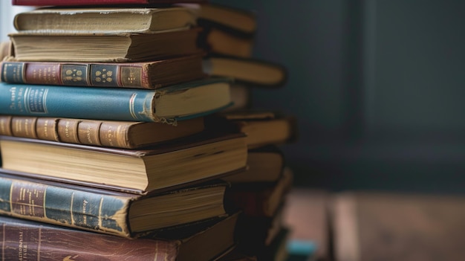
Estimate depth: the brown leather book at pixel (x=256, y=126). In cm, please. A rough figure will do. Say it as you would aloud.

one hundred one centimetres

